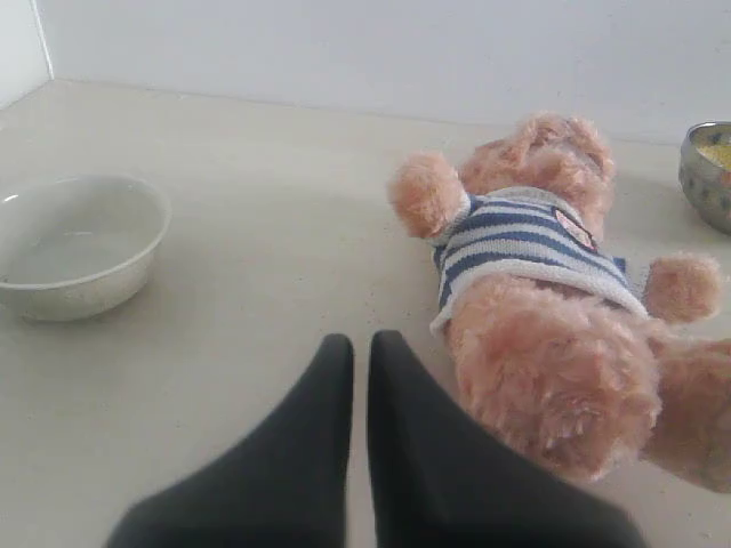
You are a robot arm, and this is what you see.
Would you say the spot at pixel [111, 228] or the white bowl located at [80, 291] is farther from the camera?
The spot at pixel [111, 228].
Is the spot at pixel [684, 391] less than 0.5 m out from the lens? Reply YES or NO.
YES.
Is the spot at pixel [687, 113] nearer the camera than the spot at pixel [406, 256] is? Reply YES or NO.
NO.
Can you tell how far the spot at pixel [438, 223] is from the camera?
Approximately 0.320 m.
If I drew a straight line from the spot at pixel [111, 228] to the white bowl located at [80, 291], how long would it be?
Approximately 0.103 m.
what depth is the spot at pixel [452, 185] at
Approximately 0.316 m.
